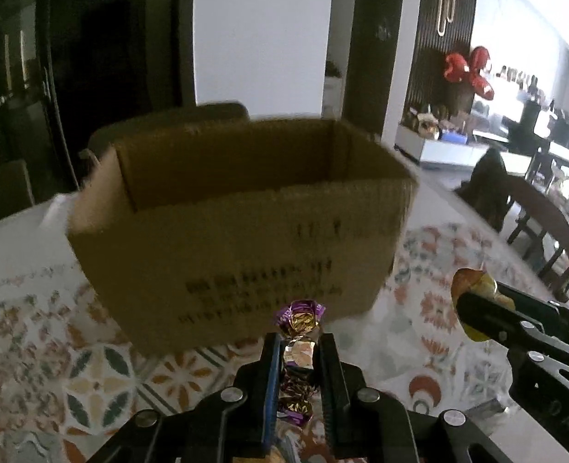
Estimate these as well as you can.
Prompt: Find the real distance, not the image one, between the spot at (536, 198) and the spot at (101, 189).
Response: About 73.1 centimeters

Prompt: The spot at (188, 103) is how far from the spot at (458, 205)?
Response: About 112.4 centimeters

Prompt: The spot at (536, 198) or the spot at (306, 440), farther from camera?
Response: The spot at (536, 198)

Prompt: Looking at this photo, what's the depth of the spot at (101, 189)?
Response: About 19.1 centimeters

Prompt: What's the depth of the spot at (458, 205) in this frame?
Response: About 45.4 centimeters

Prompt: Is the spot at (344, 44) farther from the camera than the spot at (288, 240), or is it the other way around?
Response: The spot at (344, 44)

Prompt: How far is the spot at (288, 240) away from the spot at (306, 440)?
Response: About 15.0 centimeters

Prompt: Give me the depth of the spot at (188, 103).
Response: About 111.5 centimeters

